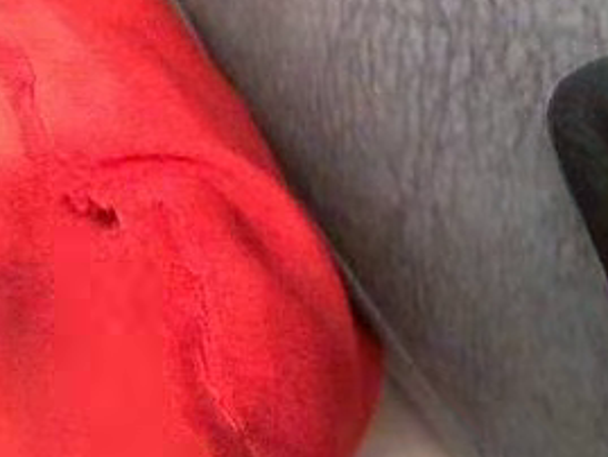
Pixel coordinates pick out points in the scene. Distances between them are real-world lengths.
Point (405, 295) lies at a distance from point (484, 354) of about 0.6 in.
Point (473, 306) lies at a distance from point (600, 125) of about 1.8 in.
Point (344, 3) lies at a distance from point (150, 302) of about 2.2 in.
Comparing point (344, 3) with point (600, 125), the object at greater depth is point (344, 3).
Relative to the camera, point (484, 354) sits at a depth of 5.2 in.
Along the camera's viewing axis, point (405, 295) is 5.6 in out.
